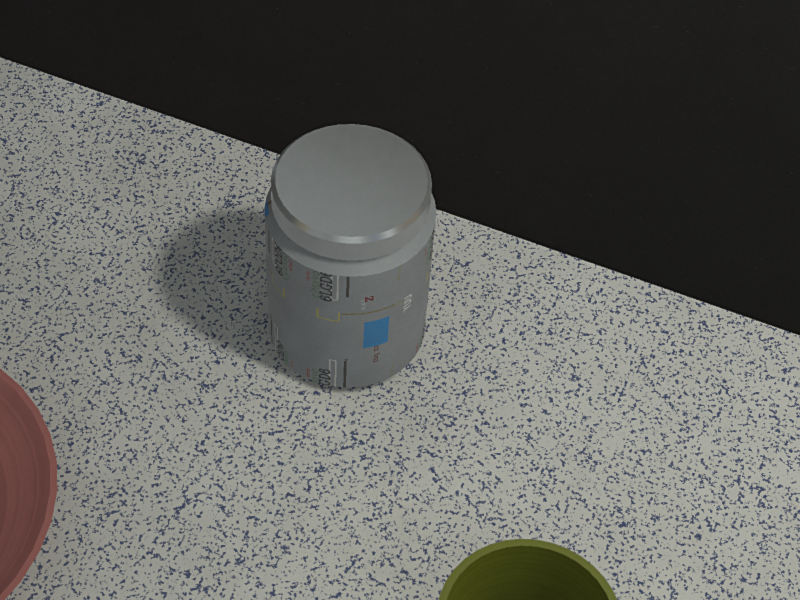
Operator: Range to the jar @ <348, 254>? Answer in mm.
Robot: 662 millimetres
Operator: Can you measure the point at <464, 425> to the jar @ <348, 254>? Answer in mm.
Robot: 115 millimetres
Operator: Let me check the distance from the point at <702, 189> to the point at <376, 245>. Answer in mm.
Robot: 536 millimetres
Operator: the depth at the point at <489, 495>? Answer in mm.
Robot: 708 millimetres
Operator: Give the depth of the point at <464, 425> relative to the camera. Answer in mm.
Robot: 731 millimetres
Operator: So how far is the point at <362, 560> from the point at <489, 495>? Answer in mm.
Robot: 66 millimetres
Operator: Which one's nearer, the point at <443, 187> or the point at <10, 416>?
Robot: the point at <10, 416>
